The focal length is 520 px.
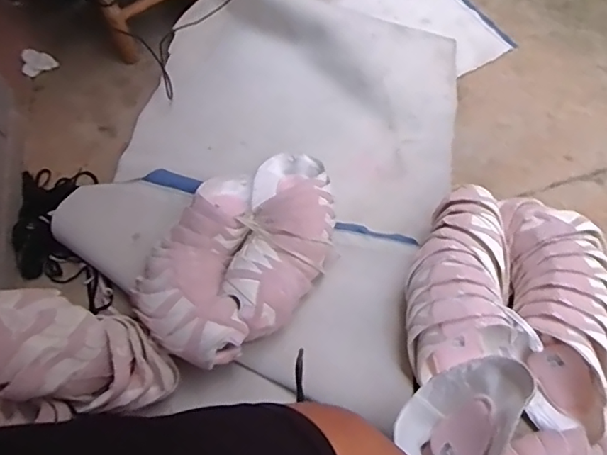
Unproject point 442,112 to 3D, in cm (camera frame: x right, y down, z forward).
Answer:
(32.2, -26.8, 120.2)

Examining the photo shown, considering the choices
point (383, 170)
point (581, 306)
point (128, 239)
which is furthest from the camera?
point (383, 170)

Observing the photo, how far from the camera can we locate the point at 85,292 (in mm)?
1069

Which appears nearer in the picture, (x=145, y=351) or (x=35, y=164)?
(x=145, y=351)

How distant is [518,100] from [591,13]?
0.406m

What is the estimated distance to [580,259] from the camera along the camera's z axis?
33.91 inches

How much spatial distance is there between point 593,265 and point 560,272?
0.059 m

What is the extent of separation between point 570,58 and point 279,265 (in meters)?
1.006

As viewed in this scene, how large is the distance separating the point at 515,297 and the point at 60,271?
902 mm

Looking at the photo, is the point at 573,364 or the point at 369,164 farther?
the point at 369,164

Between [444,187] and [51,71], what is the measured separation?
1.132 meters

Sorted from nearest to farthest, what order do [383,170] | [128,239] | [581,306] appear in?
1. [581,306]
2. [128,239]
3. [383,170]

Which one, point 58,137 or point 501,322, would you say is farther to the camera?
point 58,137

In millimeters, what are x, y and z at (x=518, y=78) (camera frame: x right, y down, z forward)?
(546, -378, 1311)

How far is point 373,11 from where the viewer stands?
1434mm

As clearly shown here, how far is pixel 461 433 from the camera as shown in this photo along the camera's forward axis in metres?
0.687

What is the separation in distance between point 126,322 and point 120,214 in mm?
307

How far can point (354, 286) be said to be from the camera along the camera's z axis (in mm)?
1004

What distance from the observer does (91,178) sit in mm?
1230

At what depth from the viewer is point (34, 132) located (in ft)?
4.235

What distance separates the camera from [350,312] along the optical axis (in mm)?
980

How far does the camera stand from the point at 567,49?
1368mm

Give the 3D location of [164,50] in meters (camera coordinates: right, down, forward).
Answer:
(-0.380, -0.485, 1.416)
